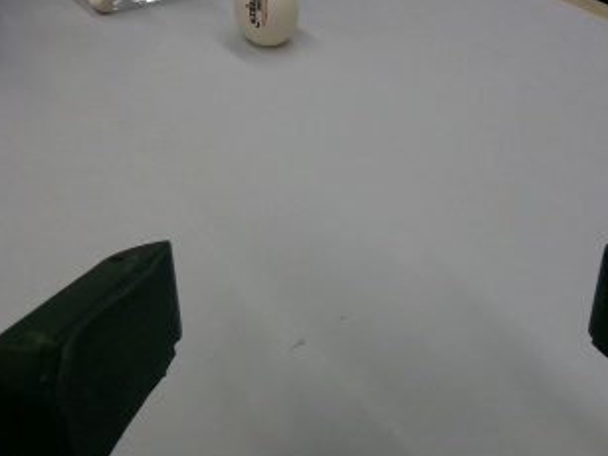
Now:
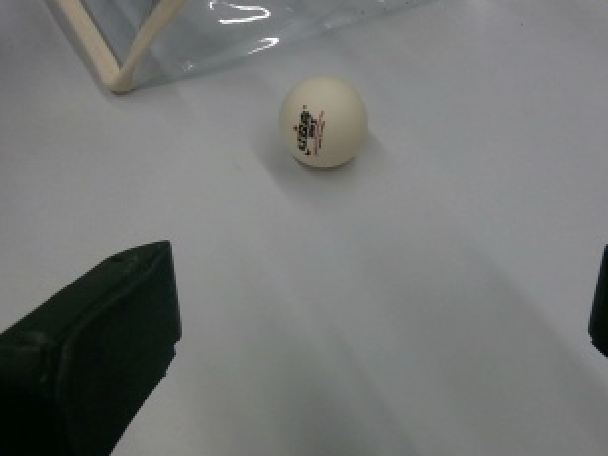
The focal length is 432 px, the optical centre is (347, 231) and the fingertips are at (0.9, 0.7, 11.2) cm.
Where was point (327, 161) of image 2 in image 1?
[273, 38]
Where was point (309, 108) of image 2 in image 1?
out of view
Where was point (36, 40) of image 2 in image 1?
out of view
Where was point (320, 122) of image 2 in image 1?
out of view
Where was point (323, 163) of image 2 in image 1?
[270, 41]
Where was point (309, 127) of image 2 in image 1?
[257, 3]
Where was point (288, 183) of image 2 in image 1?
[244, 65]
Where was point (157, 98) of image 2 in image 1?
[134, 15]
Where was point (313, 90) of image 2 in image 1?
out of view
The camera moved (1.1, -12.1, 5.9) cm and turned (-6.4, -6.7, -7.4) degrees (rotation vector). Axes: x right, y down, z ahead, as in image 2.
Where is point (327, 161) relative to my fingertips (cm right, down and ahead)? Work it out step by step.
Same point in image 1: (273, 38)
Lens distortion: small
With the camera's turn undone = (273, 38) rotated by (6.4, 6.7, 7.4) degrees = (351, -26)
Parallax in y = -26 - 161 = -187 px
Pixels from centre = -26 - 231 = -257 px
Depth = (focal length * move down - pixels from centre * move ahead) / parallax = (432 * (-12.1) - (-257) * 5.9) / (-187) = (-5227.2 - (-1516.3)) / (-187) = -3710.9 / (-187) = 19.8 cm
Right of the camera = (x - centre x) * depth / focal length = (327 - 347) * 19.8 / 432 = -0.9 cm
Down from the camera = (y - centre y) * depth / focal length = (161 - 231) * 19.8 / 432 = -3.2 cm
From the fingertips = (right, down, depth) - fingertips = (-0.9, -3.2, 19.8) - (0.9, 0.7, 11.2) = (-1.8, -3.9, 8.6) cm
Is that point where the fingertips would close? no
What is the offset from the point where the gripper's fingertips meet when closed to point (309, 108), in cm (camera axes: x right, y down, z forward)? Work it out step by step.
Same point in image 1: out of view, so can't triangulate
Estimated depth: about 17.6 cm
Right of the camera = (x - centre x) * depth / focal length = (309 - 347) * 17.6 / 432 = -1.5 cm
Down from the camera = (y - centre y) * depth / focal length = (108 - 231) * 17.6 / 432 = -5.0 cm
From the fingertips = (right, down, depth) - fingertips = (-1.5, -5.0, 17.6) - (0.9, 0.7, 11.2) = (-2.4, -5.7, 6.4) cm
Is that point where the fingertips would close? no
